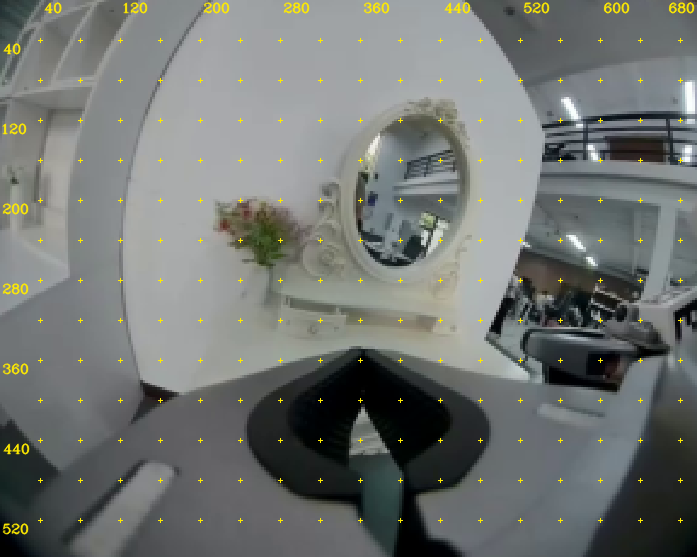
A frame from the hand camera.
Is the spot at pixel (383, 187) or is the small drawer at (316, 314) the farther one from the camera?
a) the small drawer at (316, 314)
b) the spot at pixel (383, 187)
b
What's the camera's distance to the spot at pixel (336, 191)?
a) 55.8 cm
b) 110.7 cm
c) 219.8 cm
a
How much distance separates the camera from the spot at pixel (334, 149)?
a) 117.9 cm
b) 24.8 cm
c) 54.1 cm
c
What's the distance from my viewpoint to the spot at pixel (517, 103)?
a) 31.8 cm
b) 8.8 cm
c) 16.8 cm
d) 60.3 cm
d
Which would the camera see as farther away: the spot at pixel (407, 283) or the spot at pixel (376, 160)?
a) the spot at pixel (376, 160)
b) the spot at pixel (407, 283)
b
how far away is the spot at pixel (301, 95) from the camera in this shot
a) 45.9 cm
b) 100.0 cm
a
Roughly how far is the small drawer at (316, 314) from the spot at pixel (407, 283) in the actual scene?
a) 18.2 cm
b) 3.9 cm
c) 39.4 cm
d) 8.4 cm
c
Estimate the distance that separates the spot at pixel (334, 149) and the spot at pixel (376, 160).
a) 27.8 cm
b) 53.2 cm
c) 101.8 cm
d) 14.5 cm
d
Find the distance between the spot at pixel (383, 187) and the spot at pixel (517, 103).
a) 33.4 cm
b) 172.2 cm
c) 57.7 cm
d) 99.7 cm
d
